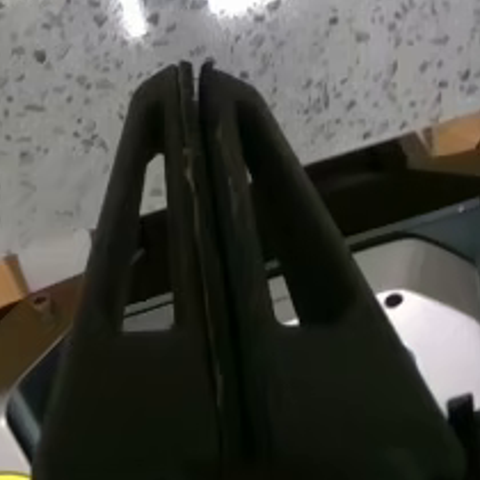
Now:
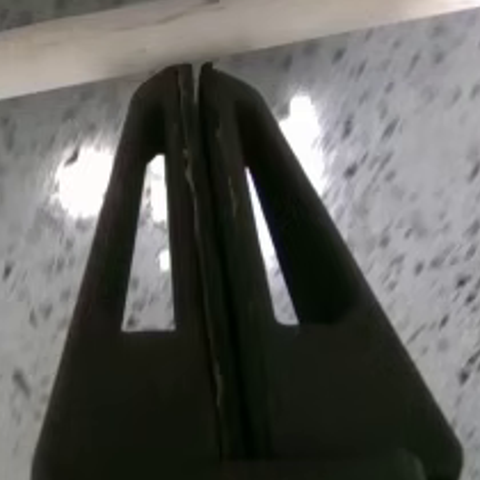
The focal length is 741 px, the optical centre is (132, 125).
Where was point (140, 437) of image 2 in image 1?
on the gripper
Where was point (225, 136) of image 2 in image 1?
on the gripper
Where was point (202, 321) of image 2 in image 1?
on the gripper
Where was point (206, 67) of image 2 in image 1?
on the gripper
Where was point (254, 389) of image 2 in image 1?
on the gripper
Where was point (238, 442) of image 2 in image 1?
on the gripper
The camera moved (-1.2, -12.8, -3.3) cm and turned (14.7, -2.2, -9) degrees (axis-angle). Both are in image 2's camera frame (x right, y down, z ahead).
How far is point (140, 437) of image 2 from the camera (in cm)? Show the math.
In image 1: it moves with the camera, so can't triangulate
Depth by eye ~ 6.5 cm
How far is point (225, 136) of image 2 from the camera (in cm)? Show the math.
In image 1: it moves with the camera, so can't triangulate
Depth by eye ~ 9.8 cm
